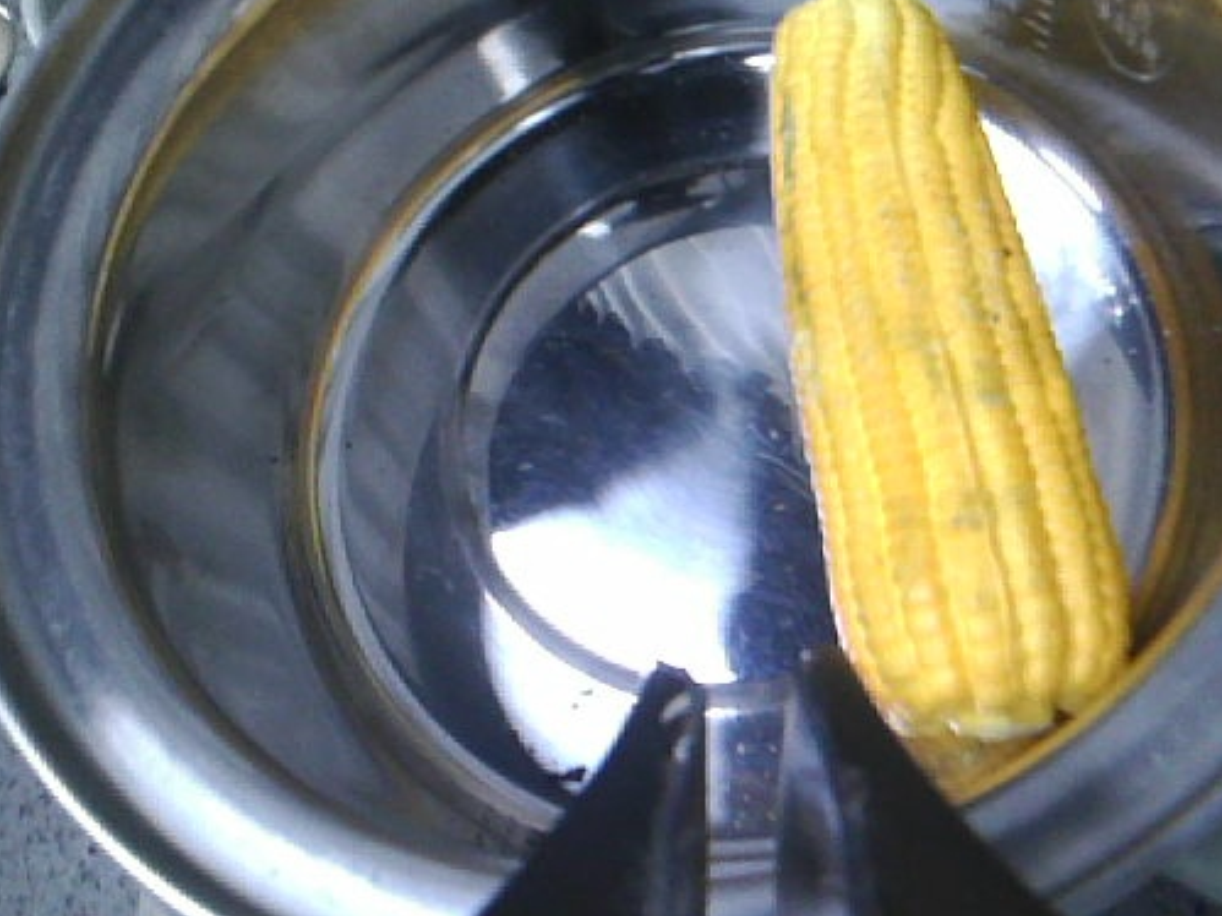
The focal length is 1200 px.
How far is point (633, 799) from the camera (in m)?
0.09
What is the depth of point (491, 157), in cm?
27.7
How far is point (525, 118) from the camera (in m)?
0.28
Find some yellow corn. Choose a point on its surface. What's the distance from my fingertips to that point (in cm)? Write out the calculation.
Where the fingertips would meet: at (741, 747), depth: about 11.7 cm
Yellow corn: at (978, 581), depth: about 17.3 cm
Ahead = object depth - fingertip depth = 17.3 - 11.7 = 5.6 cm
Right of the fingertips: about 3.5 cm
Down from the fingertips: about -0.9 cm
Straight-line distance = sqrt(ahead^2 + right^2 + down^2) = sqrt(5.6^2 + 3.5^2 + (-0.9)^2) = 6.7 cm
